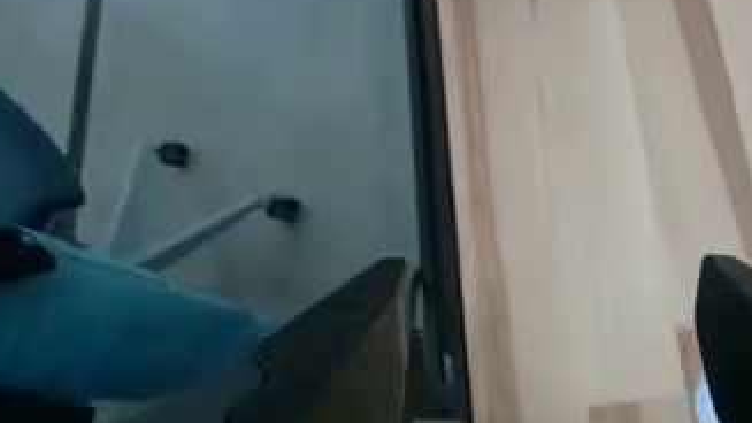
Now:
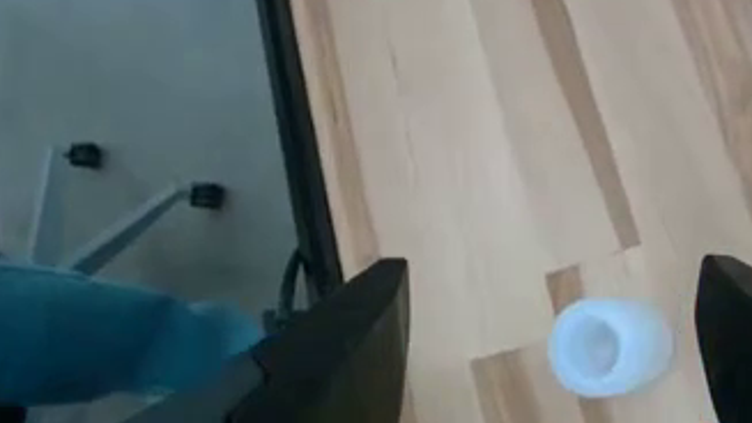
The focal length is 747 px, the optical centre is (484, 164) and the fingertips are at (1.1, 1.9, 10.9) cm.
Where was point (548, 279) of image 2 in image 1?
[679, 332]
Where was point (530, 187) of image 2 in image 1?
[669, 238]
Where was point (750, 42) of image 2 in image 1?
out of view
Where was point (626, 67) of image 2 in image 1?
out of view
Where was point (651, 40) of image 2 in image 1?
out of view
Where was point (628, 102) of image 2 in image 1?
out of view
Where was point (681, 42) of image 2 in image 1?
out of view
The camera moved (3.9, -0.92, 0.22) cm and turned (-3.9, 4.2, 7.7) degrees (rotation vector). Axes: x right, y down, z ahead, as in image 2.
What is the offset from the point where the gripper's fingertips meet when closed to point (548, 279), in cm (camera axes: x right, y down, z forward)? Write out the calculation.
In image 1: (679, 332)
Lens distortion: small
Corrected for the turn = (679, 332) rotated by (3.9, -4.2, -7.7) degrees = (636, 254)
Shift in x = 636 - 548 = 88 px
Pixels from centre = 636 - 484 = 152 px
Depth = (focal length * move right - pixels from centre * move ahead) / shift = (747 * 3.9 - 152 * 0.22) / 88 = (2913.3 - 33.44) / 88 = 2879.86 / 88 = 32.7 cm
Right of the camera = (x - centre x) * depth / focal length = (548 - 484) * 32.7 / 747 = 2.8 cm
Down from the camera = (y - centre y) * depth / focal length = (279 - 164) * 32.7 / 747 = 5.0 cm
From the fingertips = (right, down, depth) - fingertips = (2.8, 5.0, 32.7) - (1.1, 1.9, 10.9) = (1.7, 3.1, 21.8) cm
Would closing now pinch that exact spot? no
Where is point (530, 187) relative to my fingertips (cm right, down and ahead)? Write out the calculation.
In image 1: (669, 238)
Lens distortion: small
Corrected for the turn = (669, 238) rotated by (3.9, -4.2, -7.7) degrees = (616, 165)
Shift in x = 616 - 530 = 86 px
Pixels from centre = 616 - 484 = 132 px
Depth = (focal length * move right - pixels from centre * move ahead) / shift = (747 * 3.9 - 132 * 0.22) / 86 = (2913.3 - 29.04) / 86 = 2884.26 / 86 = 33.5 cm
Right of the camera = (x - centre x) * depth / focal length = (530 - 484) * 33.5 / 747 = 2.1 cm
Down from the camera = (y - centre y) * depth / focal length = (187 - 164) * 33.5 / 747 = 1.0 cm
From the fingertips = (right, down, depth) - fingertips = (2.1, 1.0, 33.5) - (1.1, 1.9, 10.9) = (1.0, -0.9, 22.6) cm
Would closing now pinch that exact spot? no
